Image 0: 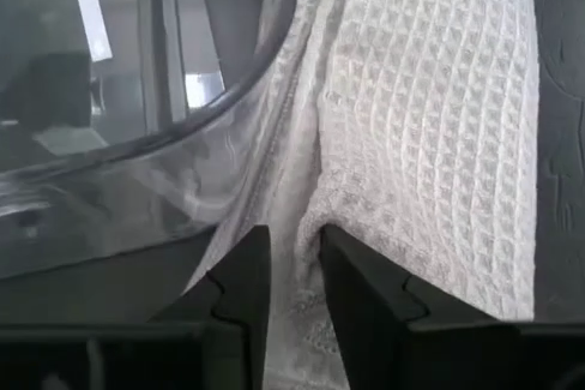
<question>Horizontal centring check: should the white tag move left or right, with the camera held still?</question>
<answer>right</answer>
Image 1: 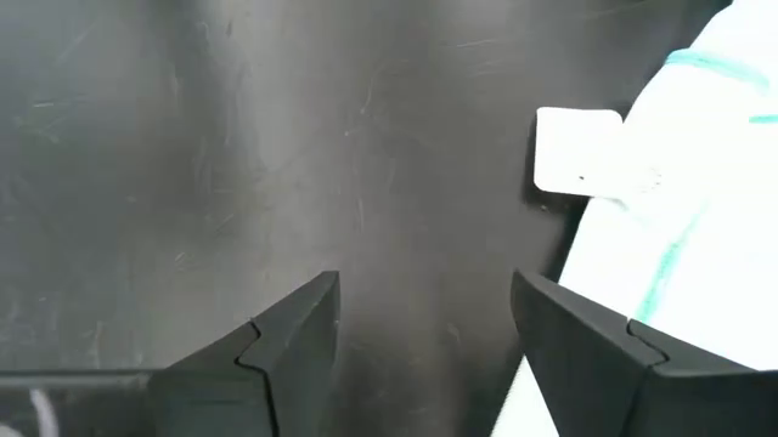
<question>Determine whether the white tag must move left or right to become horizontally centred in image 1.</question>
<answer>left</answer>
